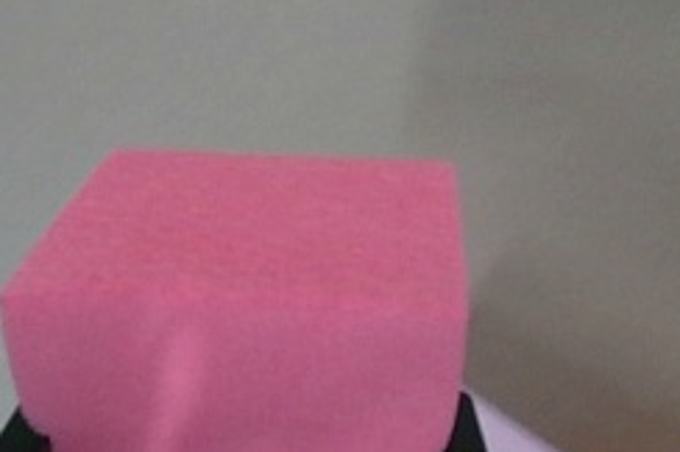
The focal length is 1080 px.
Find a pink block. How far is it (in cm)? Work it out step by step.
Location: (235, 330)
Opposite edges: (38, 424), (444, 441)
Span in pixels = sqrt((444 - 38)^2 + (441 - 424)^2) = 406 px
True span ≈ 5.3 cm
Depth = focal length * true span / span in pixels = 1080 * 5.3 / 406 = 14.1 cm
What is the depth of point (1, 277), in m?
0.348
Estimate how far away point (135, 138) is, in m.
0.343
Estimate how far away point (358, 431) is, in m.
0.134
